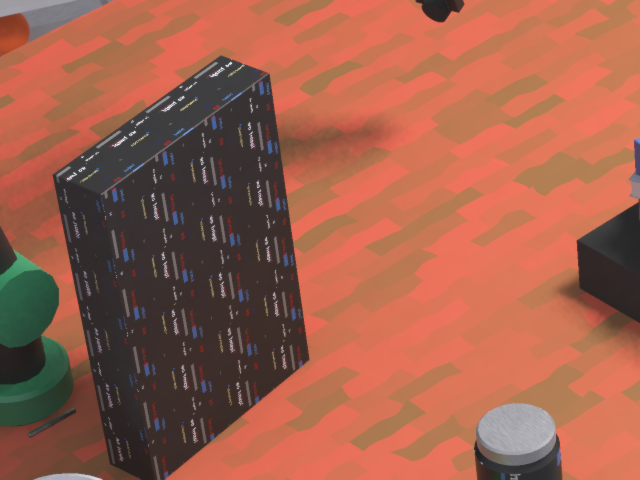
Which of pixel <508, 148> and the box at <184, 267> is at the front, depth-wise? Reply in plain English.
The box at <184, 267> is the nearer one.
Am I right that the jar at <517, 445> is closer to the camera than pixel <14, 47>, or not? Reply YES or NO.
YES.
Report the point-to-point distance between pixel <358, 280> and the jar at <517, 445>. Roughly is fine. Reply in plain English.
Around 42 cm, point to point.
